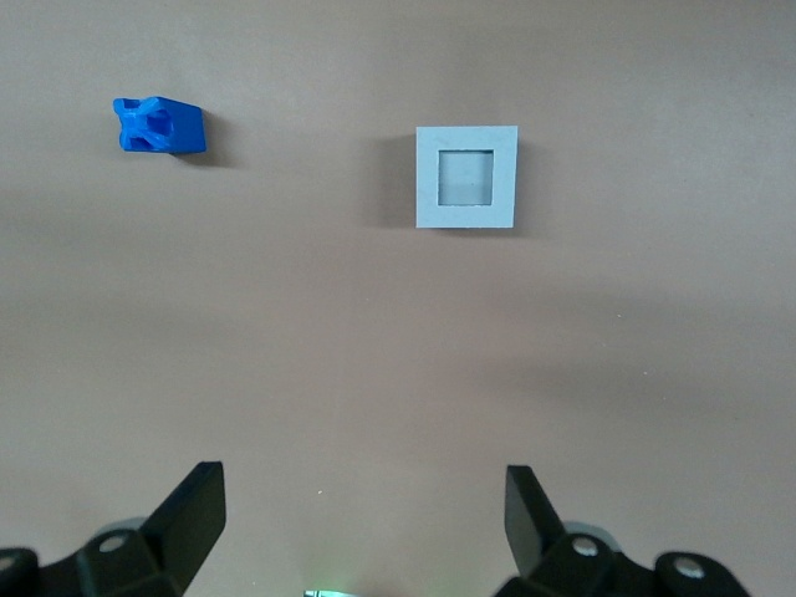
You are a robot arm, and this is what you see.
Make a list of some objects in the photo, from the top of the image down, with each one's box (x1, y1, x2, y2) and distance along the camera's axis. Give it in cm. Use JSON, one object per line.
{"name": "blue plastic block", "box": [113, 97, 206, 153], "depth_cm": 44.3}
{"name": "blue plastic block", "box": [417, 126, 519, 229], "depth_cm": 43.8}

